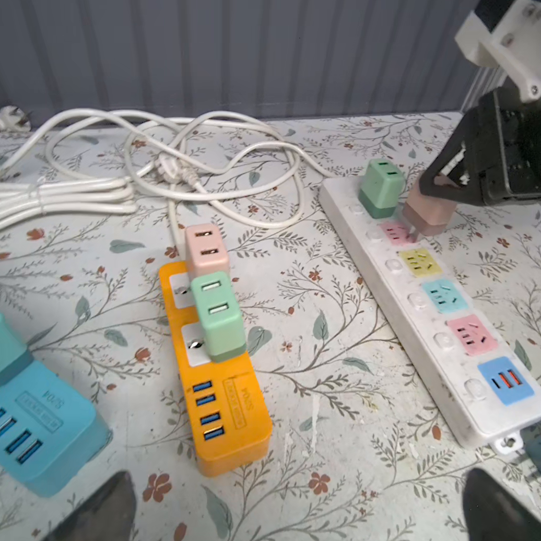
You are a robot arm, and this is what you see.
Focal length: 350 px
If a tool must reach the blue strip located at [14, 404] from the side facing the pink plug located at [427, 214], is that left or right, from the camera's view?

right

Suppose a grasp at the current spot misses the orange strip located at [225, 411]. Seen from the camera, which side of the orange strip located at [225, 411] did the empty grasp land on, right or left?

right

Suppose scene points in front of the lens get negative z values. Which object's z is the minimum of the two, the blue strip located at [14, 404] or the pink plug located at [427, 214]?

the pink plug

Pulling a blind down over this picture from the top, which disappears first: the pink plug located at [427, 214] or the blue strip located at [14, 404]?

the pink plug

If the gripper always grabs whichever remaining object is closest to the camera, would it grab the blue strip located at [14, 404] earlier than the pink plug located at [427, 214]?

yes

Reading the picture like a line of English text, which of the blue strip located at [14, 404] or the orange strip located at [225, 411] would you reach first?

the blue strip

